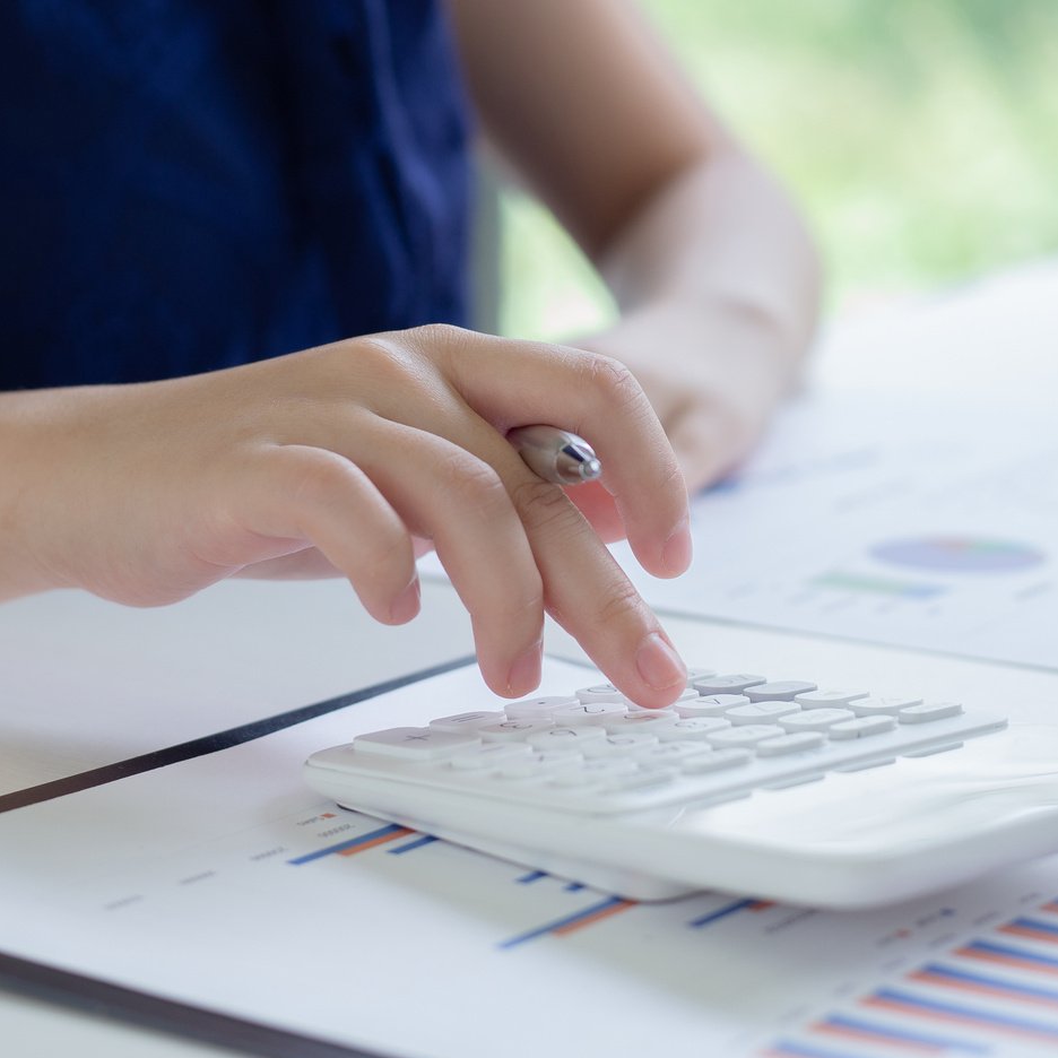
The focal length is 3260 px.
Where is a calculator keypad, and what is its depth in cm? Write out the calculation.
Location: (659, 743)
Opposite edges: (312, 762), (1005, 722)
Span in pixels = √((1005 − 312)² + (762 − 722)²) = 694 px
Real span ≈ 13.2 cm
Depth = focal length × real span / span in pixels = 3260 × 13.2 / 694 = 62.0 cm
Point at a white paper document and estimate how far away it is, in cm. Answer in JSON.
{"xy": [1028, 528], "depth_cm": 87.8}
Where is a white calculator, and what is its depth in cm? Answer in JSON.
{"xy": [765, 789], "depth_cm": 59.1}
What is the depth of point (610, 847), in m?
0.58
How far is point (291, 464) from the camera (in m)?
0.64
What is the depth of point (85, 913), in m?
0.58
